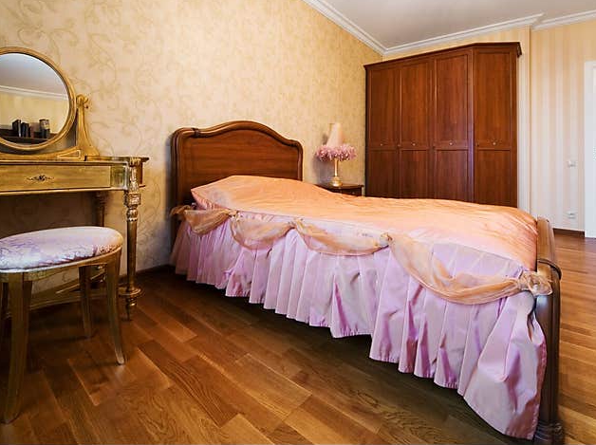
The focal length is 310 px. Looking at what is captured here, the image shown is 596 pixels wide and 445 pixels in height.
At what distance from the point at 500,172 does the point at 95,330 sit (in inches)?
159

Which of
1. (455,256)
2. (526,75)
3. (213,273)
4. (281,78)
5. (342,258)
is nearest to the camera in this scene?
(455,256)

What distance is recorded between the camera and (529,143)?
3.82 m

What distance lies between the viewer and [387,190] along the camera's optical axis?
4.34 metres

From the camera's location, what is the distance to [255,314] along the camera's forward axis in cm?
184

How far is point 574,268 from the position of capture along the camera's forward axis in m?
2.49

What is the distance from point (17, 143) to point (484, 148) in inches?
164

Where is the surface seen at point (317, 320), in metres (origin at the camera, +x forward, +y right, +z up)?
(1.50, 0.10, -0.45)

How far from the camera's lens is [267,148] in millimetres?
2908

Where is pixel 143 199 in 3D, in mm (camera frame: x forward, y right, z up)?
(2256, -1066, 175)

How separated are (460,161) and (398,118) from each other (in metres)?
1.05

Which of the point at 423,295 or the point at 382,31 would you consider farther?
the point at 382,31

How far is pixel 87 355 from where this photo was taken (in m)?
1.45

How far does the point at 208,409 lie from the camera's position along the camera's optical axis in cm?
112

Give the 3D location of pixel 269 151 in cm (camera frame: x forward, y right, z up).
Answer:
(293, -26, 69)

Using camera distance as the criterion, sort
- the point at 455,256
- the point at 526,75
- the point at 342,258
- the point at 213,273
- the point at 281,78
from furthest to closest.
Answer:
1. the point at 526,75
2. the point at 281,78
3. the point at 213,273
4. the point at 342,258
5. the point at 455,256

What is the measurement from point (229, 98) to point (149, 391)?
7.25 ft

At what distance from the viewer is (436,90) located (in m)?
3.76

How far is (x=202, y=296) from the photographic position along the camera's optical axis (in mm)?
2079

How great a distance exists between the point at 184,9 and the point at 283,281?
7.00ft

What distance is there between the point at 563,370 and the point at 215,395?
1.38 meters

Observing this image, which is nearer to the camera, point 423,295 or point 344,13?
point 423,295
